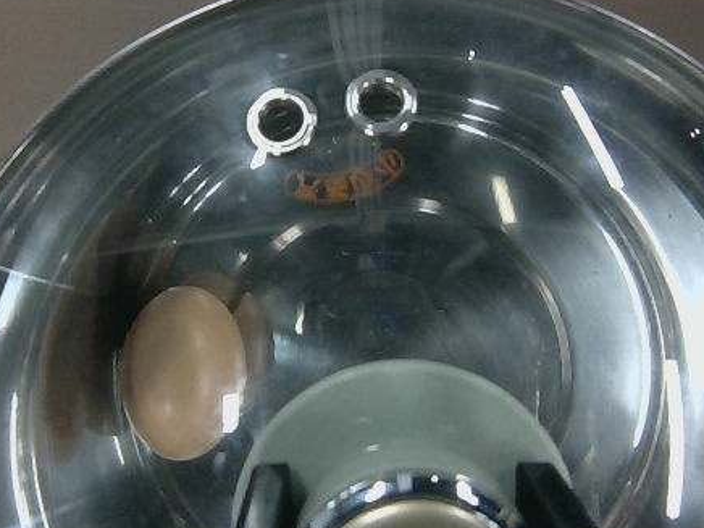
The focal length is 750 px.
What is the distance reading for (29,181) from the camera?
0.187 meters

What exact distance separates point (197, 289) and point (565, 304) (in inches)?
5.07

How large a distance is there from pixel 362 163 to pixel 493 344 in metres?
0.084

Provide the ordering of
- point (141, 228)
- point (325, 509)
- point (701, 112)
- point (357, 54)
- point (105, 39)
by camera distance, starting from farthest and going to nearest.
point (105, 39), point (141, 228), point (357, 54), point (701, 112), point (325, 509)

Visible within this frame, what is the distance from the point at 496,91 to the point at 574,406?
0.121 m

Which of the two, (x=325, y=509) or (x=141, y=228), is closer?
(x=325, y=509)

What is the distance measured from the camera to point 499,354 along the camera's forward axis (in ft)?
0.914

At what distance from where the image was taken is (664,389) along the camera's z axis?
0.249 meters

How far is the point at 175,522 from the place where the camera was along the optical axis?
253mm

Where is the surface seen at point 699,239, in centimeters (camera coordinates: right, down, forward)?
(10.1, -0.7, 21.6)

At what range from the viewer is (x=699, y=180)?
0.201 m

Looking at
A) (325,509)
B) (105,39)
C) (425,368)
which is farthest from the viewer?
(105,39)

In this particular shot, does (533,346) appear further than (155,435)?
Yes

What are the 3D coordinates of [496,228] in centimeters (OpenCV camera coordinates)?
(5.1, -1.3, 26.4)

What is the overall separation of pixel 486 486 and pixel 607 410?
0.151 metres

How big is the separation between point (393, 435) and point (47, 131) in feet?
0.375

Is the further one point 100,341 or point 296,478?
point 100,341

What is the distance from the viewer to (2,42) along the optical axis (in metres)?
0.312

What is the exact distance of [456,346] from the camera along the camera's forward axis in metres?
0.280

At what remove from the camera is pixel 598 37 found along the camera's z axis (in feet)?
0.624

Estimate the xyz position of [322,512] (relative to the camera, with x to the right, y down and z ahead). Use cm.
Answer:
(-0.5, 4.2, 13.0)

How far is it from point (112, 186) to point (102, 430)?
0.261 feet

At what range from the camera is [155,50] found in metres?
0.189
